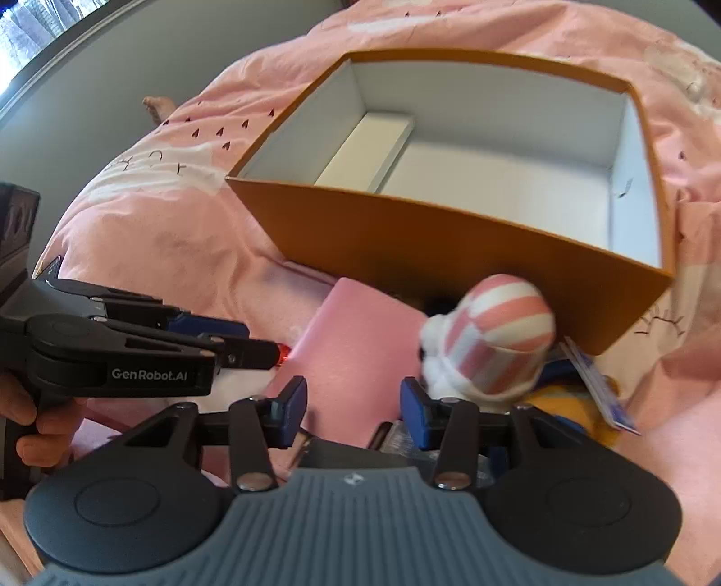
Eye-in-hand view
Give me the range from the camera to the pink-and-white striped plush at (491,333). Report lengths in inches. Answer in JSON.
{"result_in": 5.8}
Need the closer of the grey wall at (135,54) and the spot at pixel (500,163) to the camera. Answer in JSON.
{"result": "spot at pixel (500,163)"}
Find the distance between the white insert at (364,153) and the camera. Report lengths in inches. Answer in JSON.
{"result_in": 13.0}
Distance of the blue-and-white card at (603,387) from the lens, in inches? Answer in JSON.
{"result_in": 5.0}
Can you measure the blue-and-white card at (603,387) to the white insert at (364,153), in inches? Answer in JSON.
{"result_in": 11.9}
